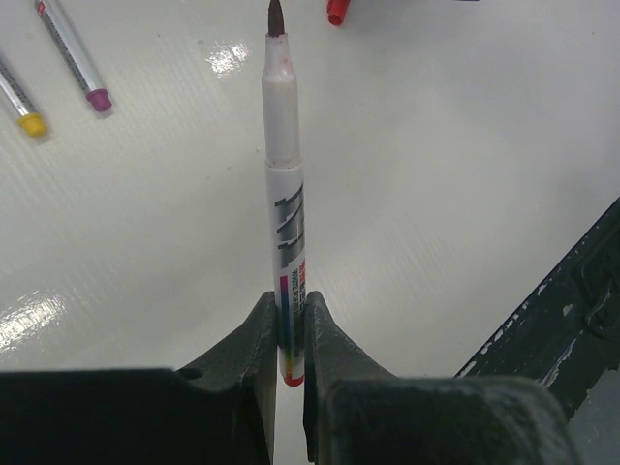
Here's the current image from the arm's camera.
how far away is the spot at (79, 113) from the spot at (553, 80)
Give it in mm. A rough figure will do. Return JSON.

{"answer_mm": 418}

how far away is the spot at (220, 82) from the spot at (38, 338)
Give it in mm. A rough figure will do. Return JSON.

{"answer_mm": 166}

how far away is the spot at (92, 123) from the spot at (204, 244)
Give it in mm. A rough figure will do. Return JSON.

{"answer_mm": 85}

